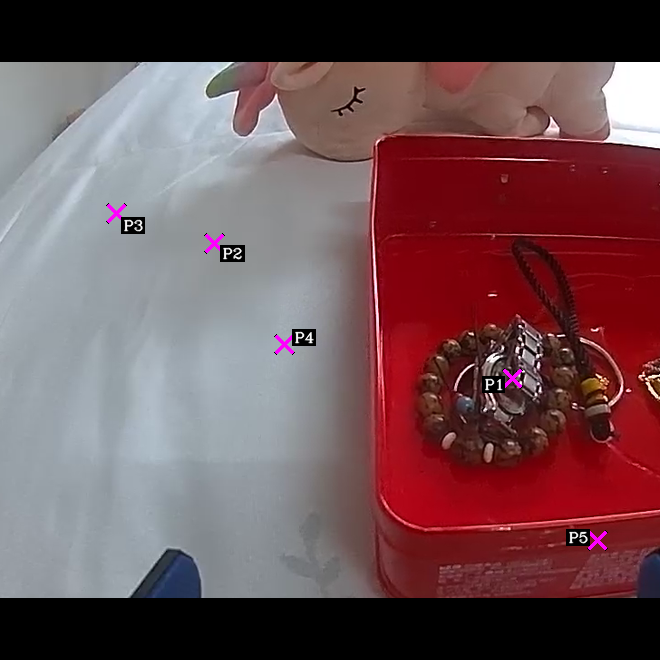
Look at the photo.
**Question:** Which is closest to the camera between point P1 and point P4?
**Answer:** Point P1.

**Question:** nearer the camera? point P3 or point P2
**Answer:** Going with point P2.

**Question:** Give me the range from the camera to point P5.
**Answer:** About 0.128 metres.

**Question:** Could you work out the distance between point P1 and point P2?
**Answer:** About 0.212 metres.

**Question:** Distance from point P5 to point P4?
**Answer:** Roughly 0.181 metres.

